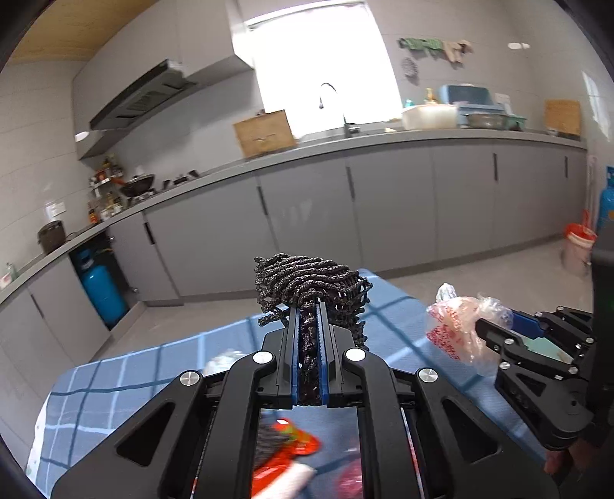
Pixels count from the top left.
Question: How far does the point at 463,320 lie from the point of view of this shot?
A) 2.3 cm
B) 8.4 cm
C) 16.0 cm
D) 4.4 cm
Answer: C

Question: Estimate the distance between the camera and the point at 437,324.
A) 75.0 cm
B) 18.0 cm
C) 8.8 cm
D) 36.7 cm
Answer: B

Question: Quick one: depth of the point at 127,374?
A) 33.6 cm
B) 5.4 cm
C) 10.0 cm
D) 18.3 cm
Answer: A

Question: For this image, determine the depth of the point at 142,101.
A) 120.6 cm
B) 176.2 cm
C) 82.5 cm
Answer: A

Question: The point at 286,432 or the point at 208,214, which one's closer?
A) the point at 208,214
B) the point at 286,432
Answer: B

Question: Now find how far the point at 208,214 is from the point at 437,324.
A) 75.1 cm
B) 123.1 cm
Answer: B

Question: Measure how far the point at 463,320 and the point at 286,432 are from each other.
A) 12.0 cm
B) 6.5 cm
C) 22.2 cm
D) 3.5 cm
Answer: C

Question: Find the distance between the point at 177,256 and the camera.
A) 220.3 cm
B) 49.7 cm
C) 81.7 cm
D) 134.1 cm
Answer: D

